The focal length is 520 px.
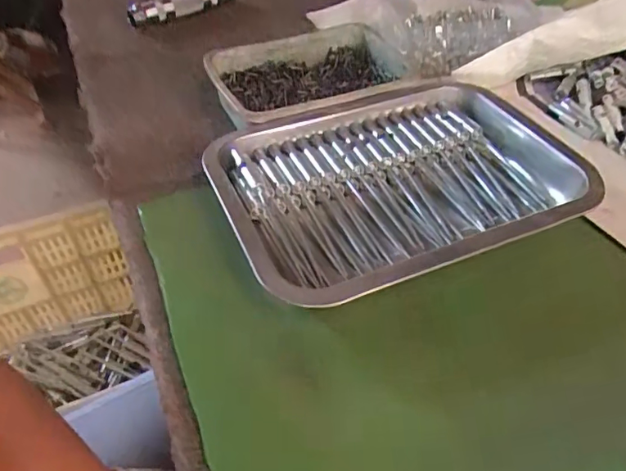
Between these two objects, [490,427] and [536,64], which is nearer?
[490,427]

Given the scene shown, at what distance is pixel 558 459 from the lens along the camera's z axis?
271 millimetres

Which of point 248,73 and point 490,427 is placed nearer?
point 490,427

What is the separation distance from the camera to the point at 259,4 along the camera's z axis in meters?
0.68

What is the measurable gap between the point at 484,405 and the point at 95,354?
2.578ft

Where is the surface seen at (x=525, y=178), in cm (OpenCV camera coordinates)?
(16.8, -4.4, 41.1)

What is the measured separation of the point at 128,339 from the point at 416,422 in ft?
2.49

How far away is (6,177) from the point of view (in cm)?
137.3

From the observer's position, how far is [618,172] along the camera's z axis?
16.78 inches

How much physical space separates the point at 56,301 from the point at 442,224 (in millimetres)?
779

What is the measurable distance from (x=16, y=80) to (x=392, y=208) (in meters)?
1.46

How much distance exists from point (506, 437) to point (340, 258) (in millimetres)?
152

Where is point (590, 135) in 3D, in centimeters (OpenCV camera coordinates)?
(24.1, -8.7, 45.5)

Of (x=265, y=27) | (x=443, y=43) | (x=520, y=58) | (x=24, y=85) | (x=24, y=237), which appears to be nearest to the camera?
(x=520, y=58)

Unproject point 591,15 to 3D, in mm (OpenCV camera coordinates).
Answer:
(242, -191, 459)

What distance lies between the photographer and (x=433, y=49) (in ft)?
1.77

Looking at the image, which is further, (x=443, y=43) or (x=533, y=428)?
(x=443, y=43)

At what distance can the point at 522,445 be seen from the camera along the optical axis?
0.28 metres

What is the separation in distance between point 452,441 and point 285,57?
399 mm

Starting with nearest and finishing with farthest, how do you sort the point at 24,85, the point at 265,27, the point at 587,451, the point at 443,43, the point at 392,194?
the point at 587,451, the point at 392,194, the point at 443,43, the point at 265,27, the point at 24,85

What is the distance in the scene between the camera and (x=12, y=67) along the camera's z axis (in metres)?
1.45

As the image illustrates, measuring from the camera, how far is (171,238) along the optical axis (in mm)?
376

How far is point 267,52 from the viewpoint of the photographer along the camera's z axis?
1.673ft
